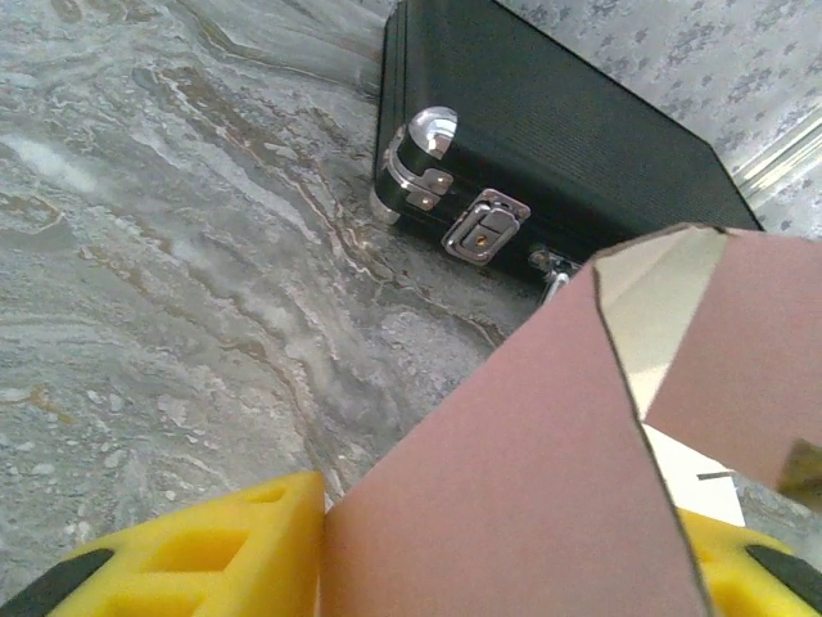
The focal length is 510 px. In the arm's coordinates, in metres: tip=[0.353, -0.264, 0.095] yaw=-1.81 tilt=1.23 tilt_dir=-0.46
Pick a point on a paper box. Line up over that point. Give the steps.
Paper box: at (520, 504)
Spot straight below the gripper: (281, 584)
Offset right in the picture ≈ -0.010 m (measured in the arm's xy plane; from this camera angle, the point appears right of the landing spot)
Offset up in the picture ≈ -0.014 m (measured in the arm's xy plane; from this camera angle, the point appears above the landing spot)
Picture right, in the arm's axes = (cos(yaw), sin(yaw)) = (cos(-1.81), sin(-1.81)) = (-0.237, -0.972)
Picture up, in the arm's axes = (-sin(yaw), cos(yaw)) = (0.972, -0.237)
Move = offset right × picture right + offset up × picture up = -0.010 × (-0.237, -0.972) + (-0.014) × (0.972, -0.237) = (-0.011, 0.013) m
New position = tip + move = (0.353, -0.264) + (-0.011, 0.013) = (0.342, -0.251) m
Length of the move = √((-0.011)² + 0.013²) = 0.017 m
Lined up to begin with (within 0.02 m)? 0.017 < 0.02, so yes
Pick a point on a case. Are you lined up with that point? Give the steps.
Case: at (520, 160)
Spot straight below the gripper: (281, 584)
Offset right in the picture ≈ 0.053 m
Offset up in the picture ≈ 0.165 m
Picture right, in the arm's axes = (cos(yaw), sin(yaw)) = (cos(-1.81), sin(-1.81)) = (-0.237, -0.972)
Picture up, in the arm's axes = (-sin(yaw), cos(yaw)) = (0.972, -0.237)
Move = offset right × picture right + offset up × picture up = 0.053 × (-0.237, -0.972) + 0.165 × (0.972, -0.237) = (0.148, -0.091) m
New position = tip + move = (0.353, -0.264) + (0.148, -0.091) = (0.501, -0.355) m
Length of the move = √(0.148² + (-0.091)²) = 0.174 m
Lined up (within 0.02 m)? 0.174 ≥ 0.02, so no
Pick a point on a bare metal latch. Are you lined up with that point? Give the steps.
Bare metal latch: at (495, 217)
Spot straight below the gripper: (281, 584)
Offset right in the picture ≈ 0.055 m
Offset up in the picture ≈ 0.149 m
Picture right, in the arm's axes = (cos(yaw), sin(yaw)) = (cos(-1.81), sin(-1.81)) = (-0.237, -0.972)
Picture up, in the arm's axes = (-sin(yaw), cos(yaw)) = (0.972, -0.237)
Move = offset right × picture right + offset up × picture up = 0.055 × (-0.237, -0.972) + 0.149 × (0.972, -0.237) = (0.132, -0.089) m
New position = tip + move = (0.353, -0.264) + (0.132, -0.089) = (0.485, -0.353) m
Length of the move = √(0.132² + (-0.089)²) = 0.159 m
Lined up (within 0.02 m)? 0.159 ≥ 0.02, so no
